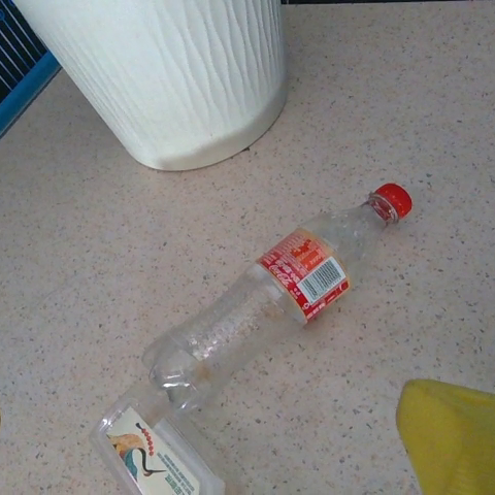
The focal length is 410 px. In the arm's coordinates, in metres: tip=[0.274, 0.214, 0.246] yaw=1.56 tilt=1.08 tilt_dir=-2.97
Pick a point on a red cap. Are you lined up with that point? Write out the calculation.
Red cap: at (393, 201)
Going straight down, the gripper lands at: (305, 481)
Error right in the picture ≈ 0.102 m
Error up in the picture ≈ 0.186 m
Picture right, in the arm's axes = (cos(yaw), sin(yaw)) = (cos(1.56), sin(1.56)) = (0.011, 1.000)
Picture up, in the arm's axes = (-sin(yaw), cos(yaw)) = (-1.000, 0.011)
Move = error right × picture right + error up × picture up = 0.102 × (0.011, 1.000) + 0.186 × (-1.000, 0.011) = (-0.185, 0.104) m
Target = tip + move = (0.274, 0.214) + (-0.185, 0.104) = (0.089, 0.318) m
Distance to move = √((-0.185)² + 0.104²) = 0.212 m
Lined up (within 0.02 m)? 0.212 ≥ 0.02, so no
